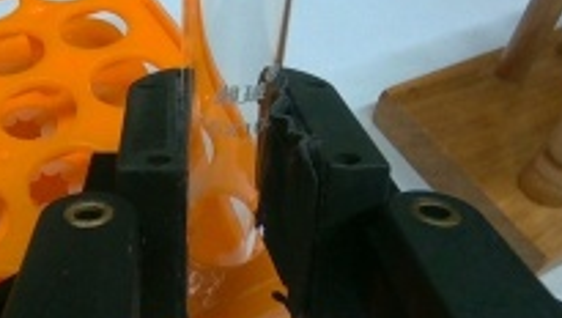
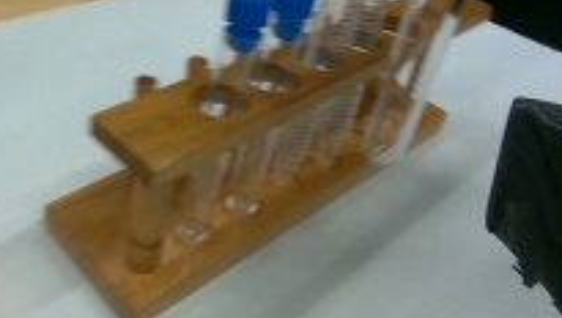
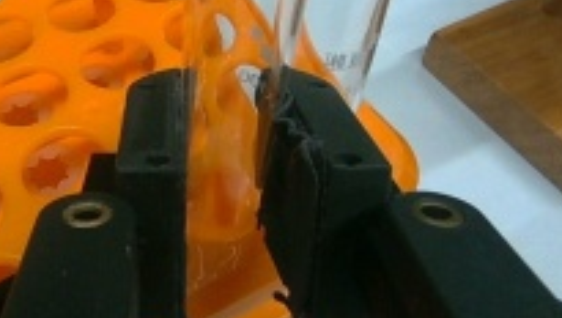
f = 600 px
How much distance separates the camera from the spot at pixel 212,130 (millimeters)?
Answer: 78 millimeters.
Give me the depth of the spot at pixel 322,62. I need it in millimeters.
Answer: 90 millimeters.
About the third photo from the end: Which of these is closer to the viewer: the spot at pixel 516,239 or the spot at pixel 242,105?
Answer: The spot at pixel 242,105.
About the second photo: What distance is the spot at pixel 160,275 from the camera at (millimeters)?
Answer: 241 millimeters.
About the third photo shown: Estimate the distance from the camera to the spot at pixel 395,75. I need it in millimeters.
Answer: 212 millimeters.
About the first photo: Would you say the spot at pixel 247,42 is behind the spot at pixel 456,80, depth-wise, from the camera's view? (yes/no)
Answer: No.
